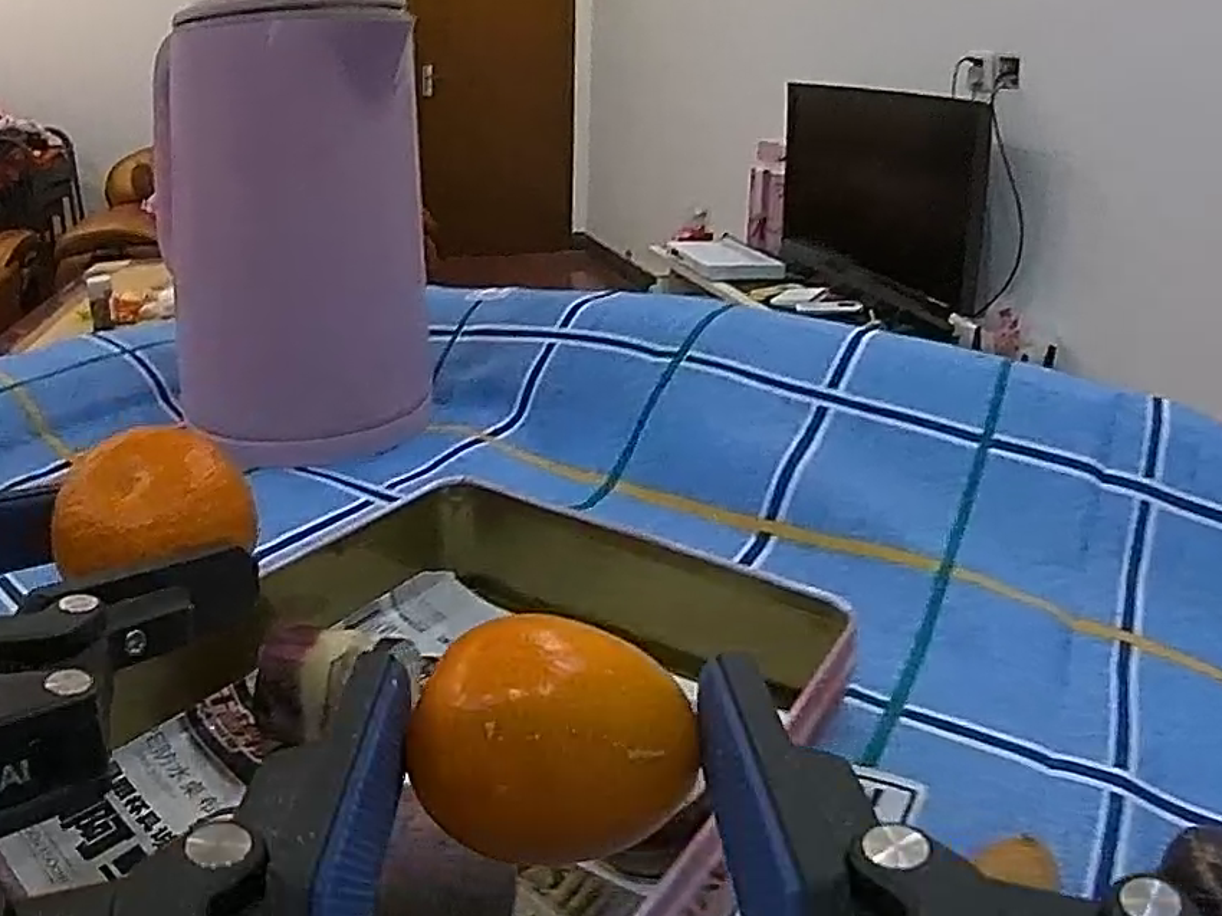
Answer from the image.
the small orange fruit at (549, 732) width (real) (mm): 37
closest between the small orange fruit at (549, 732) and the lilac kettle: small orange fruit
